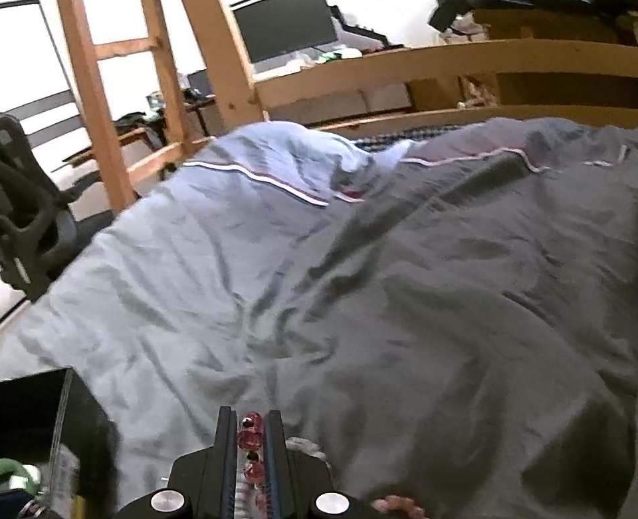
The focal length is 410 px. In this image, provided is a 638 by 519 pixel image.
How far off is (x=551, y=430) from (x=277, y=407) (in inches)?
6.77

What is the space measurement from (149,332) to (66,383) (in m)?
0.121

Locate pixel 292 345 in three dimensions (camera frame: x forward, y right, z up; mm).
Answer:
(329, -21, -70)

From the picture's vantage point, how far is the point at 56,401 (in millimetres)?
252

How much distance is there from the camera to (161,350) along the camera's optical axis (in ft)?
1.051

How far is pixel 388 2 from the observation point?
1.701 meters

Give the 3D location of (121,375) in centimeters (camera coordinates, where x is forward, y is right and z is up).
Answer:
(31.9, -17.1, -9.9)

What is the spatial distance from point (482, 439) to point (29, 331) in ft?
1.436

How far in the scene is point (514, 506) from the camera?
15.3cm

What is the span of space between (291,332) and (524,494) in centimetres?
22.7

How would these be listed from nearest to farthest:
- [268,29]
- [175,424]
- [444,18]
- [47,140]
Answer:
1. [175,424]
2. [444,18]
3. [268,29]
4. [47,140]

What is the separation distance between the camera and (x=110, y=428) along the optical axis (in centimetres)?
27.0

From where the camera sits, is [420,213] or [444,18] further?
[444,18]

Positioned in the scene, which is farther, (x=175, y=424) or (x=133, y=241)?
(x=133, y=241)

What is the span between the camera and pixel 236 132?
0.670 metres

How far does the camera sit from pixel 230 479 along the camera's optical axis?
79mm

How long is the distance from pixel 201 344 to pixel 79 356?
0.423 ft

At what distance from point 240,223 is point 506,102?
0.712 meters

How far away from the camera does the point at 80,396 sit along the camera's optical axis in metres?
0.246

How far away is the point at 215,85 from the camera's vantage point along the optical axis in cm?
88.2

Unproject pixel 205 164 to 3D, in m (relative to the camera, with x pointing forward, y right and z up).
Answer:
(0.594, -0.165, 0.146)

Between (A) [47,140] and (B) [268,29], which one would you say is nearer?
(B) [268,29]

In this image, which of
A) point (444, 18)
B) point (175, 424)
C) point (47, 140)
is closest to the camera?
point (175, 424)
